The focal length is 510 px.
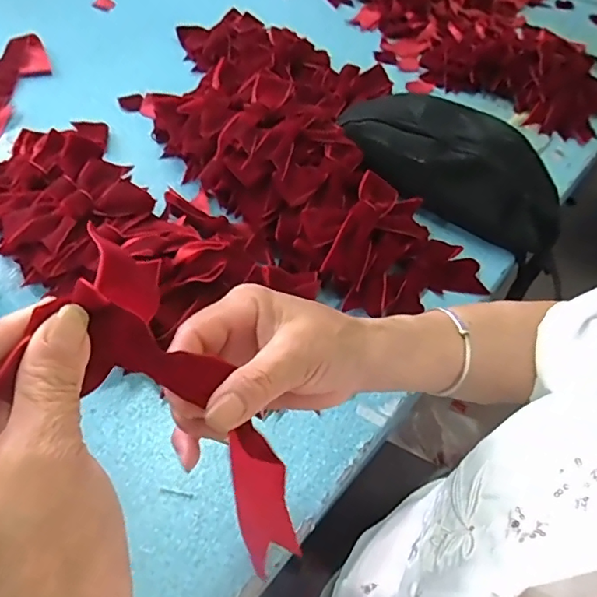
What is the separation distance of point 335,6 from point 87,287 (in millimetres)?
887

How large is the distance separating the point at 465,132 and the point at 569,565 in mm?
467

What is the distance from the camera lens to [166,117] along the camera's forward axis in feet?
1.982

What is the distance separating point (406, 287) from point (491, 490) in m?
0.279

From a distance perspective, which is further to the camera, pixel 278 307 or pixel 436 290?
pixel 436 290

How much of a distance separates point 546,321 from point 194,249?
28.2cm

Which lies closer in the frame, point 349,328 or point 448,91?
point 349,328

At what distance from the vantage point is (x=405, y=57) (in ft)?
2.671

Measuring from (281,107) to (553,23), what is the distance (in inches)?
25.44

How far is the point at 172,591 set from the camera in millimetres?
354

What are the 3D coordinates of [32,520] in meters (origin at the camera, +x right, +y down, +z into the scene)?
(-0.079, 0.066, 0.150)

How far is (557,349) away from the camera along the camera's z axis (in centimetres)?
35.2

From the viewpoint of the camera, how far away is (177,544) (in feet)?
1.222

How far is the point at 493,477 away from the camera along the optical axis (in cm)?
28.2

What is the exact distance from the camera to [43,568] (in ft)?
0.484

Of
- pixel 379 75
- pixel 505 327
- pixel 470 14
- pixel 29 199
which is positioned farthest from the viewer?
pixel 470 14

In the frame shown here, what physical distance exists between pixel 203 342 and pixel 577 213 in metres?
1.366

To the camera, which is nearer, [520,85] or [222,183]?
[222,183]

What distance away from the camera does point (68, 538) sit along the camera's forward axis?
0.502ft

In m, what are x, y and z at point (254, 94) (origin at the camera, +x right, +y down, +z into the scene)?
(-0.049, -0.229, 0.584)

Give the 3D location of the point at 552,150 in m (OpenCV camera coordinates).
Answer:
(0.332, -0.193, 0.685)

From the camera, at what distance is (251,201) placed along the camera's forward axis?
1.721 feet

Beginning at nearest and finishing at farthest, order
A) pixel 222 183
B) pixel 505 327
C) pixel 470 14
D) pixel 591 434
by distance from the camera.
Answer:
pixel 591 434
pixel 505 327
pixel 222 183
pixel 470 14
